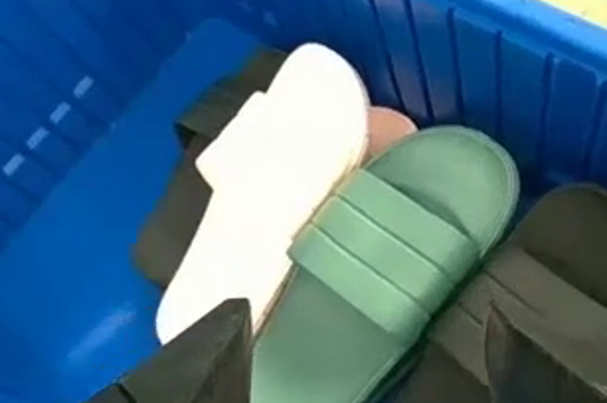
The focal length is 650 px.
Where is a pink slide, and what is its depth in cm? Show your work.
Location: (269, 190)
Edge pixels: (156, 335), (358, 76)
Apparent span = √((358 − 156)² + (335 − 76)²) = 328 px
Actual span ≈ 23.4 cm
Depth = focal length × actual span ÷ apparent span = 650 × 23.4 ÷ 328 = 46.4 cm
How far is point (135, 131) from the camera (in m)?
0.633
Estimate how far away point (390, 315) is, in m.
0.367
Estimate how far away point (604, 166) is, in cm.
37.5
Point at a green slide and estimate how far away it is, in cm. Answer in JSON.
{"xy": [376, 267], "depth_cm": 37.8}
